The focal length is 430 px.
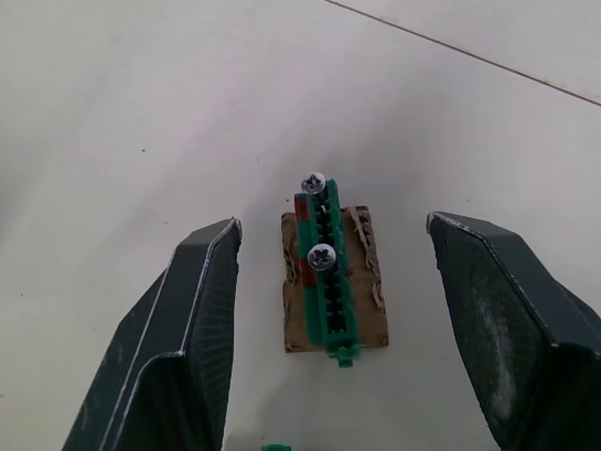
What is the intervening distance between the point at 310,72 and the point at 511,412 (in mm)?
129

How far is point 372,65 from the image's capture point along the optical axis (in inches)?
6.18

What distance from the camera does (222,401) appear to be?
0.251 ft

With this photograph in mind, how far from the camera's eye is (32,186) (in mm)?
146

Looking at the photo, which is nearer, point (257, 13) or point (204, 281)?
point (204, 281)

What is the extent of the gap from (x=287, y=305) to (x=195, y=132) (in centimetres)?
7.3

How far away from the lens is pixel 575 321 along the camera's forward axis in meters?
0.062

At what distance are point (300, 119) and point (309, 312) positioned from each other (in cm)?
7.2

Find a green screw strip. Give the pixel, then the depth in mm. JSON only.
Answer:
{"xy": [328, 277], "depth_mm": 106}

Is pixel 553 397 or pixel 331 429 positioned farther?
pixel 331 429

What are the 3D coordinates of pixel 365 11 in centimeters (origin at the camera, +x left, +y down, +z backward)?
(-2.6, -8.6, -17.0)

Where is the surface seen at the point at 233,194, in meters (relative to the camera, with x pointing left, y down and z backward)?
(0.022, -0.010, -0.139)

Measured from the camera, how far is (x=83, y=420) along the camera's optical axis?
5.5 cm

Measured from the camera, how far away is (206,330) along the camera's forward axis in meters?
0.069

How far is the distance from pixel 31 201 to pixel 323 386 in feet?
0.374

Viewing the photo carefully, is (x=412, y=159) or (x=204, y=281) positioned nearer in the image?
(x=204, y=281)

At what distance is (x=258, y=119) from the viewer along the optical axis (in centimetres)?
15.2

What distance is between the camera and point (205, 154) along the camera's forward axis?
0.480ft
